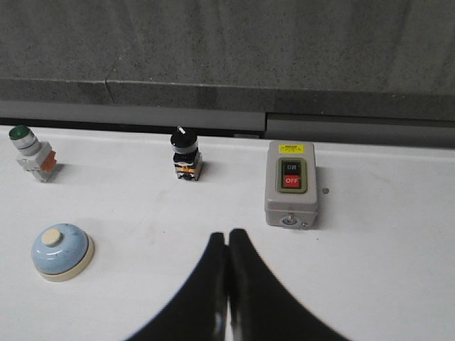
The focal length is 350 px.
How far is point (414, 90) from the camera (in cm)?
43.0
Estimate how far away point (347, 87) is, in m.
0.445
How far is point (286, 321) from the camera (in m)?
0.065
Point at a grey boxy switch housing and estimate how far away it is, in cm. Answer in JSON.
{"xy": [291, 192], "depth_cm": 38.7}
